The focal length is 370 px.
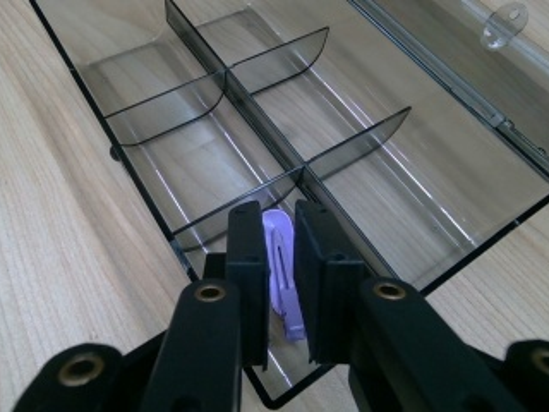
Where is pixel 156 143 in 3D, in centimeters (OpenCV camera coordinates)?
(-5.6, -3.0, 17.2)

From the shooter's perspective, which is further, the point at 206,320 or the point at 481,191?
the point at 481,191

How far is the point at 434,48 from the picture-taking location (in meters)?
0.23

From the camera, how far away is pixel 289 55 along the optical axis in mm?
185

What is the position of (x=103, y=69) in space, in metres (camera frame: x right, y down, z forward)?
(-0.089, -0.071, 0.188)

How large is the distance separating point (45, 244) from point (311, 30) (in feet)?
0.59

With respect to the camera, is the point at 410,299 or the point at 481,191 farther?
the point at 481,191

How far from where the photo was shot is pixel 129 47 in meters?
0.20

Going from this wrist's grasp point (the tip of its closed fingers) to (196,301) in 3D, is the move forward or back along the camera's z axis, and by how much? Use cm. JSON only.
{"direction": "back", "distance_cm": 4.7}

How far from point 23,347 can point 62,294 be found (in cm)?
2.2

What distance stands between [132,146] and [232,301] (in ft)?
0.42

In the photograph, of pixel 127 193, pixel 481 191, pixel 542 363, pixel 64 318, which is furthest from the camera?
pixel 481 191

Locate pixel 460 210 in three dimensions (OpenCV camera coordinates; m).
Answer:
(0.084, 0.002, 0.176)

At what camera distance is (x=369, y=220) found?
0.17 meters

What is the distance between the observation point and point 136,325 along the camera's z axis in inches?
5.37

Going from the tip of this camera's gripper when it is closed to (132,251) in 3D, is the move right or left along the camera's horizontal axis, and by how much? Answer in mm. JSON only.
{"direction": "left", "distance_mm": 58}

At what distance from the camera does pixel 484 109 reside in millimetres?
146

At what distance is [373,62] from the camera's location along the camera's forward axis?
209 mm

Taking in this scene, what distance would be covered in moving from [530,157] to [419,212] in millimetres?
47

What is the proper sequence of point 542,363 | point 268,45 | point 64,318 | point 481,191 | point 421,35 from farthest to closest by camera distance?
point 421,35
point 268,45
point 481,191
point 64,318
point 542,363

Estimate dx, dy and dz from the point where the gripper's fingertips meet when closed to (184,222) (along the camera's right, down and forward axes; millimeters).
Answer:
(-39, 1, 44)

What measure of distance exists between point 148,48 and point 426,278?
179mm

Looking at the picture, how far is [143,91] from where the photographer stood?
185mm

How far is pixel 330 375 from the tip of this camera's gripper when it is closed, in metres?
0.06

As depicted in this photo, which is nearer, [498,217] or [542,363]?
[542,363]

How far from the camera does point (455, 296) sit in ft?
0.52

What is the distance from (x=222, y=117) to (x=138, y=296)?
0.303 feet
